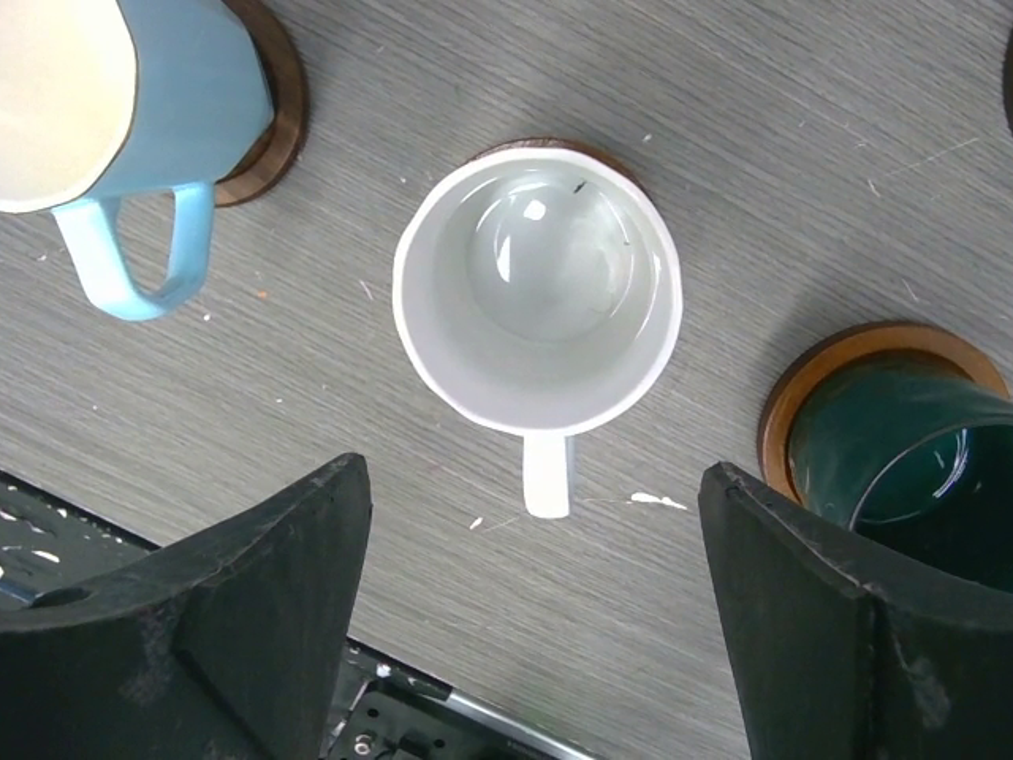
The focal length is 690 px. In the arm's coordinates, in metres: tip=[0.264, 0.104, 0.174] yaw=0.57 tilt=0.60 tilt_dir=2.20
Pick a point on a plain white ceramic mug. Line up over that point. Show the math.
Plain white ceramic mug: pixel (534, 268)
Where the gripper would land: (552, 342)
Offset right in the image ≈ -0.008 m
Offset up in the image ≈ 0.028 m
Image right, in the arm's axes = (cos(yaw), sin(yaw)) = (cos(0.57), sin(0.57)) = (0.842, 0.540)
Image up, in the arm's axes = (-sin(yaw), cos(yaw)) = (-0.540, 0.842)
Move = offset right · image right + offset up · image up = -0.008 · (0.842, 0.540) + 0.028 · (-0.540, 0.842) = (-0.022, 0.019) m
Goal = tip + move = (0.264, 0.104) + (-0.022, 0.019) = (0.242, 0.123) m
Distance to move = √((-0.022)² + 0.019²) = 0.029 m
Lined up already (within 0.02 m)? 0.029 ≥ 0.02, so no
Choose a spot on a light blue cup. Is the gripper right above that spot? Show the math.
Light blue cup: pixel (68, 111)
Where the gripper would land: (552, 342)
Offset right in the image ≈ -0.127 m
Offset up in the image ≈ 0.080 m
Image right, in the arm's axes = (cos(yaw), sin(yaw)) = (cos(0.57), sin(0.57)) = (0.842, 0.540)
Image up, in the arm's axes = (-sin(yaw), cos(yaw)) = (-0.540, 0.842)
Move = offset right · image right + offset up · image up = -0.127 · (0.842, 0.540) + 0.080 · (-0.540, 0.842) = (-0.150, -0.001) m
Goal = tip + move = (0.264, 0.104) + (-0.150, -0.001) = (0.114, 0.103) m
Distance to move = √((-0.150)² + (-0.001)²) = 0.150 m
Lined up (within 0.02 m)? 0.150 ≥ 0.02, so no
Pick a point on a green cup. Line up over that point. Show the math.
Green cup: pixel (931, 466)
Where the gripper would land: (552, 342)
Offset right in the image ≈ 0.167 m
Offset up in the image ≈ -0.057 m
Image right, in the arm's axes = (cos(yaw), sin(yaw)) = (cos(0.57), sin(0.57)) = (0.842, 0.540)
Image up, in the arm's axes = (-sin(yaw), cos(yaw)) = (-0.540, 0.842)
Move = offset right · image right + offset up · image up = 0.167 · (0.842, 0.540) + (-0.057) · (-0.540, 0.842) = (0.171, 0.042) m
Goal = tip + move = (0.264, 0.104) + (0.171, 0.042) = (0.435, 0.146) m
Distance to move = √(0.171² + 0.042²) = 0.176 m
Lined up already (within 0.02 m)? 0.176 ≥ 0.02, so no
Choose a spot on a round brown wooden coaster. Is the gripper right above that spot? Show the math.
Round brown wooden coaster: pixel (874, 339)
Where the gripper would land: (552, 342)
Offset right in the image ≈ 0.137 m
Offset up in the image ≈ -0.001 m
Image right, in the arm's axes = (cos(yaw), sin(yaw)) = (cos(0.57), sin(0.57)) = (0.842, 0.540)
Image up, in the arm's axes = (-sin(yaw), cos(yaw)) = (-0.540, 0.842)
Move = offset right · image right + offset up · image up = 0.137 · (0.842, 0.540) + (-0.001) · (-0.540, 0.842) = (0.116, 0.073) m
Goal = tip + move = (0.264, 0.104) + (0.116, 0.073) = (0.380, 0.177) m
Distance to move = √(0.116² + 0.073²) = 0.137 m
Lined up (within 0.02 m)? 0.137 ≥ 0.02, so no
